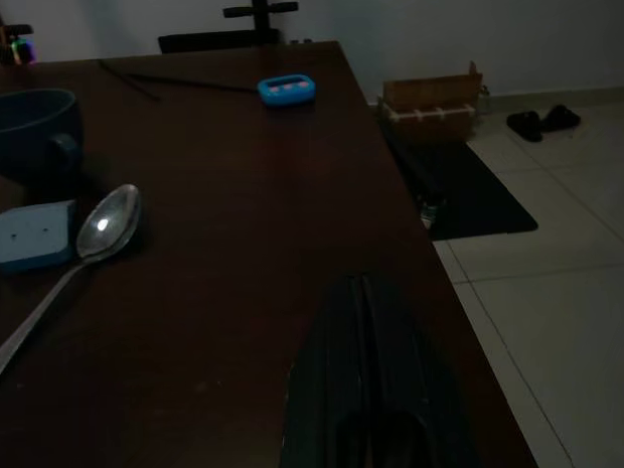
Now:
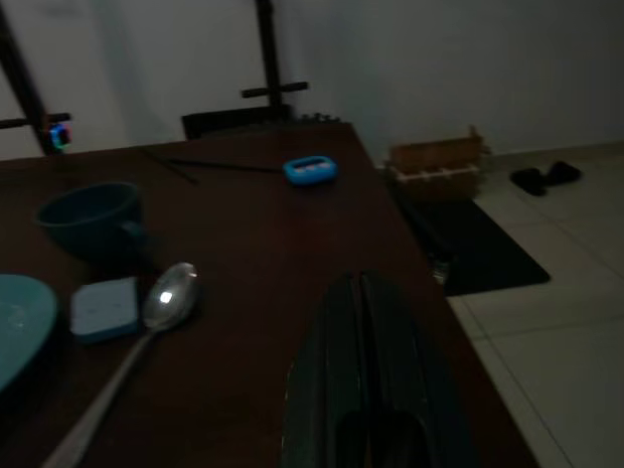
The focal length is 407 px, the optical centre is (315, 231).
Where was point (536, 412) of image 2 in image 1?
[511, 355]
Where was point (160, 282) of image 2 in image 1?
[99, 207]
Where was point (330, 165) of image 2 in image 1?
[309, 84]
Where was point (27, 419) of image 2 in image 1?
out of view
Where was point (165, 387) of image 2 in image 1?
[94, 325]
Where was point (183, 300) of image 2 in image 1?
[123, 228]
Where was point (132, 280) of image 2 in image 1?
[66, 203]
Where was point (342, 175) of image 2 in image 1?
[323, 97]
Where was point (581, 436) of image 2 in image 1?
[550, 378]
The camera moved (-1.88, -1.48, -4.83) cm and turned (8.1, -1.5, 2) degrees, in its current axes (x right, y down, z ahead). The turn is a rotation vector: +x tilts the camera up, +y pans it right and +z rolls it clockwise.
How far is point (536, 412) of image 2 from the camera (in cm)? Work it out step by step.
Same point in image 1: (511, 355)
Lens distortion: small
Without the rotation = (511, 355) rotated by (-8.1, 1.5, -2) degrees = (541, 416)
Parallax in x = 541 - 536 = 5 px, too small to triangulate
Depth ≈ 92.0 cm
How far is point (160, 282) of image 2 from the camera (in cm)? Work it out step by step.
Same point in image 1: (99, 207)
Lens distortion: small
Without the rotation = (99, 207) rotated by (-8.1, 1.5, -2) degrees = (112, 272)
Parallax in x = 112 - 160 = -48 px
Pixels from centre = 112 - 315 = -203 px
Depth = (focal length * move right - pixels from centre * move ahead) / parallax = (407 * (-1.88) - (-203) * (-4.83)) / (-48) = (-765.16 - 980.49) / (-48) = -1745.65 / (-48) = 36.4 cm
